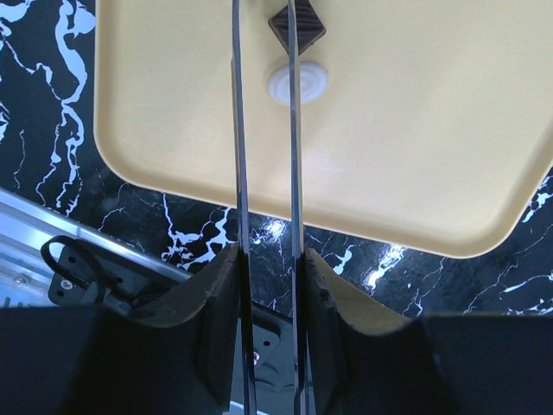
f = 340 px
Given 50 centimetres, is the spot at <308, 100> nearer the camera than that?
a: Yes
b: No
a

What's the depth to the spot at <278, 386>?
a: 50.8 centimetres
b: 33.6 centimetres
b

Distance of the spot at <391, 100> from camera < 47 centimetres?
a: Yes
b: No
a

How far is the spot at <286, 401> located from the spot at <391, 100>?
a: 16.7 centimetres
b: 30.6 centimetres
b

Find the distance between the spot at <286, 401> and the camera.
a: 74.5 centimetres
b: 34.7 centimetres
b

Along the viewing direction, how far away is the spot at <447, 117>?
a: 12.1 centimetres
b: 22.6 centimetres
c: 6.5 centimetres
b

